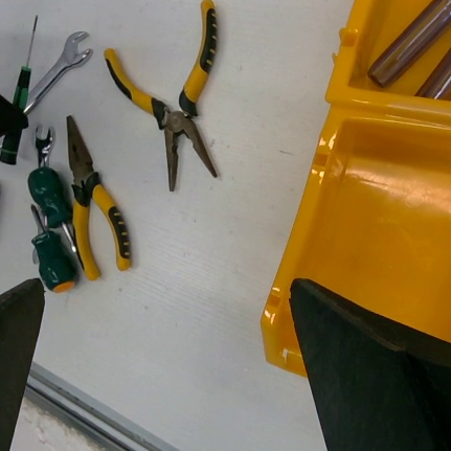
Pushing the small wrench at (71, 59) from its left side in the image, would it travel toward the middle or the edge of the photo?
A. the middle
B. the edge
A
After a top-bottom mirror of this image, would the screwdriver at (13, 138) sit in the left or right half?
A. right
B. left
B
